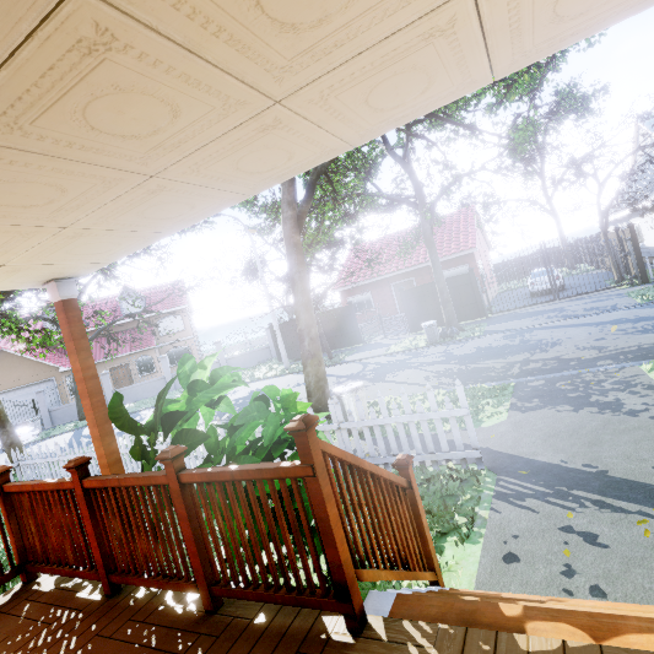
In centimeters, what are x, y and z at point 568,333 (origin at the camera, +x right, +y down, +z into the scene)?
(751, 17, 1183)

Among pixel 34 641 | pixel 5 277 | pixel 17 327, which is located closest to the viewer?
pixel 34 641

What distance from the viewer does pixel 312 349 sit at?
32.3 ft

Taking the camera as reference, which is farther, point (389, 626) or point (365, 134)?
point (365, 134)

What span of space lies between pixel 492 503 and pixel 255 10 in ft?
15.5

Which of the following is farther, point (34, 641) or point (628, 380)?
point (628, 380)

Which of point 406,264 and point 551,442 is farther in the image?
point 406,264

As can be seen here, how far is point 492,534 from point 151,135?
4268mm

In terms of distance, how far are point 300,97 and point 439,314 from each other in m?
19.4

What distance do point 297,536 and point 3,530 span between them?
128 inches

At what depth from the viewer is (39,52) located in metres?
1.33

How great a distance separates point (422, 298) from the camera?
20.7 metres

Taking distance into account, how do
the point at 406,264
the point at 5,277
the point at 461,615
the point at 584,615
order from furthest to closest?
the point at 406,264 → the point at 5,277 → the point at 461,615 → the point at 584,615

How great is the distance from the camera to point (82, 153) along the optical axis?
2.03 metres

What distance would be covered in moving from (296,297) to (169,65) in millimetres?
8267

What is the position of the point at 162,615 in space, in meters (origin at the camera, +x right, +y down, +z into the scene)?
(-1.10, 1.94, 2.82)

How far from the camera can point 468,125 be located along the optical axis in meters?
10.7

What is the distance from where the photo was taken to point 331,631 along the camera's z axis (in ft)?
7.34

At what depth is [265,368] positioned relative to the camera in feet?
82.5

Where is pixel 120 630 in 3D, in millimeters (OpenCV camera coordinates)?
(-1366, 2015, 2807)

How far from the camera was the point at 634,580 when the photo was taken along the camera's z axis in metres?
2.83

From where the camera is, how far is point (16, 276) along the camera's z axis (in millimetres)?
3932

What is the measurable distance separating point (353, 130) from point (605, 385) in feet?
22.5
